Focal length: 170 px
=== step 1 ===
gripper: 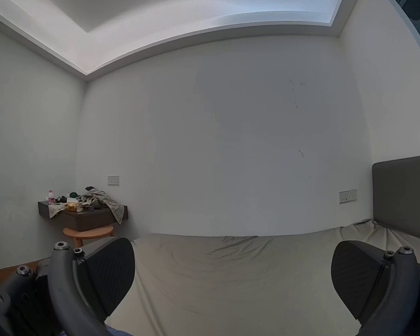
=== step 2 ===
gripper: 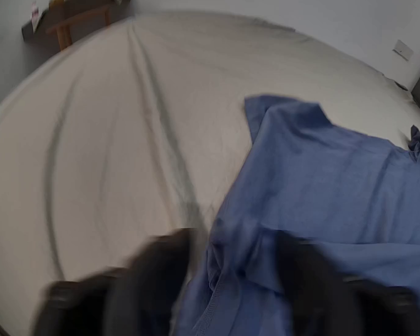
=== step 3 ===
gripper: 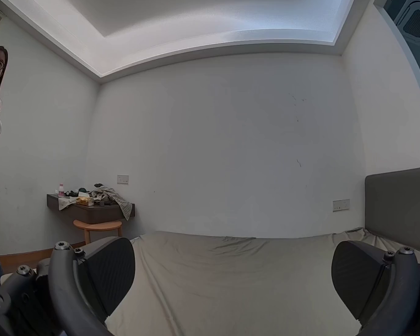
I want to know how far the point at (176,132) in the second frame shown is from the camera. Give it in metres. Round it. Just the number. 0.2
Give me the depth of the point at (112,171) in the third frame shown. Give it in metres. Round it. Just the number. 1.9
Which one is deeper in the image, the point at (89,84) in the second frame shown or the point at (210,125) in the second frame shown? point at (89,84) in the second frame shown
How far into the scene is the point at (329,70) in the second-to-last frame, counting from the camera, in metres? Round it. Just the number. 0.4
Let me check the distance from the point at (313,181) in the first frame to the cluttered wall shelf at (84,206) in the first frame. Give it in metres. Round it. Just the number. 1.9
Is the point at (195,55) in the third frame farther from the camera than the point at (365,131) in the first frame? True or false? True
